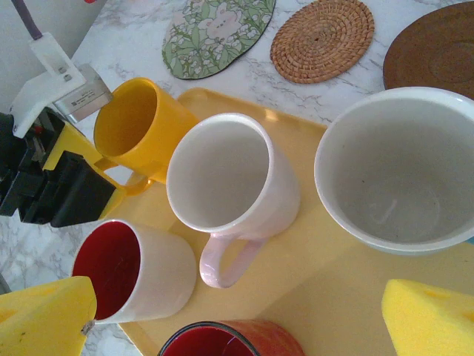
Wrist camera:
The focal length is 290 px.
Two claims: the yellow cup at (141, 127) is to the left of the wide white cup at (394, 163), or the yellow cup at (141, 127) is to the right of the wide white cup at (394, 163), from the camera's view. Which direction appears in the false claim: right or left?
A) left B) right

B

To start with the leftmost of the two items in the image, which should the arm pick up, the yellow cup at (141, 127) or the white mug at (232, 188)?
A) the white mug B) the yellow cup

B

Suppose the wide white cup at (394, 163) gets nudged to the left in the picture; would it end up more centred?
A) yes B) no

A

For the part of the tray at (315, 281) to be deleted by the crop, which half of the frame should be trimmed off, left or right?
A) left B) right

B

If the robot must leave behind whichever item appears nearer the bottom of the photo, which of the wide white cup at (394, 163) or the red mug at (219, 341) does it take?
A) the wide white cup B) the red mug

A

